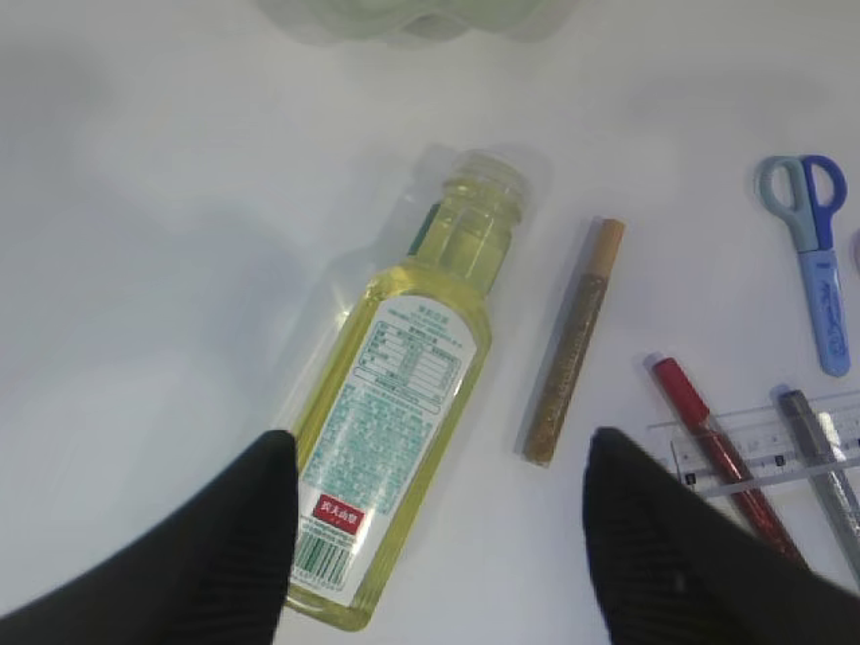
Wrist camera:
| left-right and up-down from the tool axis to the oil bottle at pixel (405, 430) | left by 1.3 cm and down by 6.7 cm |
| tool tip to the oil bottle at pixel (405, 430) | 13.9 cm |
